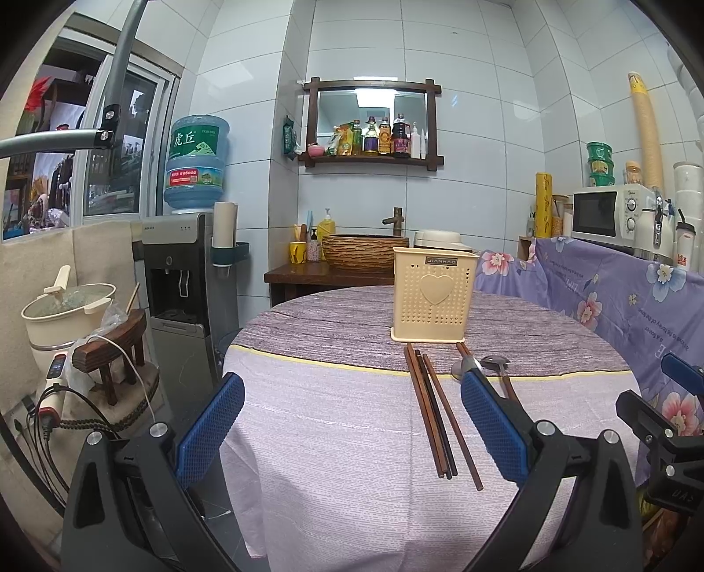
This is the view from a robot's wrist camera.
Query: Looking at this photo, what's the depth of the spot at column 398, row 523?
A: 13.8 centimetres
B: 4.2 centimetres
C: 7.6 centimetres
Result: A
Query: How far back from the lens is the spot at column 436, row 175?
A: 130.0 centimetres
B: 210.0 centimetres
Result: A
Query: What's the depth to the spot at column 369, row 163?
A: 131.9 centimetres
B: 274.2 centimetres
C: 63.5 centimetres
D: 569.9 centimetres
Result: A
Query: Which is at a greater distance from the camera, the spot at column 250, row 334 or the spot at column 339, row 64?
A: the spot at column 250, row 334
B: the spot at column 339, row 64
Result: B
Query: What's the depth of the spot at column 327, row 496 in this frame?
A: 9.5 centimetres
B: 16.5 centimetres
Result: B
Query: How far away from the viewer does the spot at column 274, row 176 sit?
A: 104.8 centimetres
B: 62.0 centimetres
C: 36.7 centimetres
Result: A
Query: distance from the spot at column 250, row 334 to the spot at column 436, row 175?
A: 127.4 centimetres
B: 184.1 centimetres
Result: A
